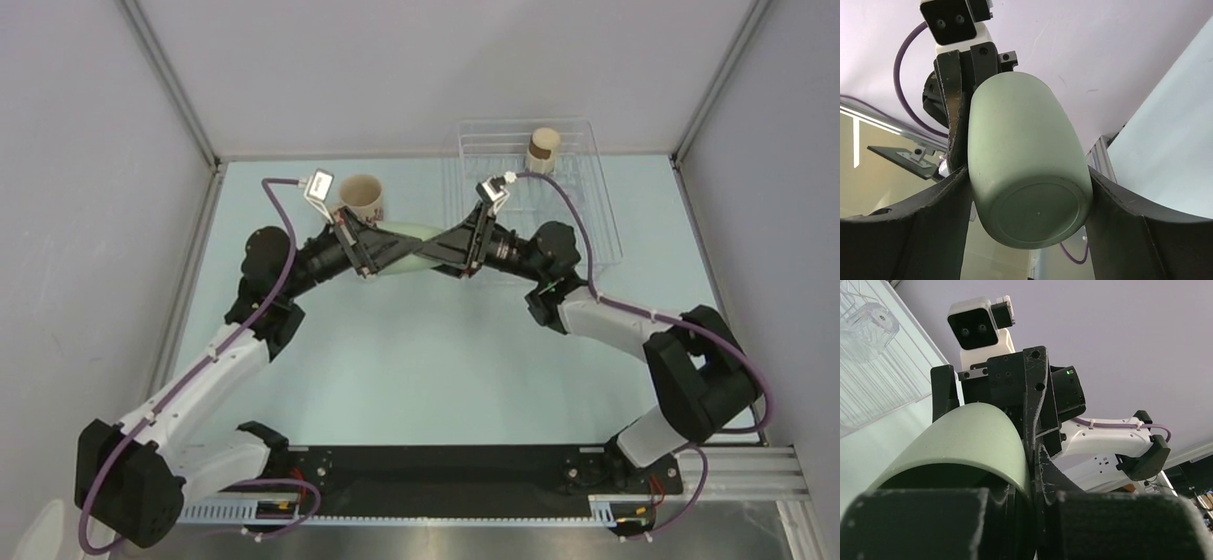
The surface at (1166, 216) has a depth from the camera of 0.07 m.
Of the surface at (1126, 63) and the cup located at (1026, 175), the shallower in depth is the cup located at (1026, 175).
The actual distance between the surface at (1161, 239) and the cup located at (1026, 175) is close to 0.05 m.
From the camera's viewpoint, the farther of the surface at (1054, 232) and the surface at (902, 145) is the surface at (902, 145).
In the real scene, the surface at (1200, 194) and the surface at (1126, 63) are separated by 0.41 m, point to point.
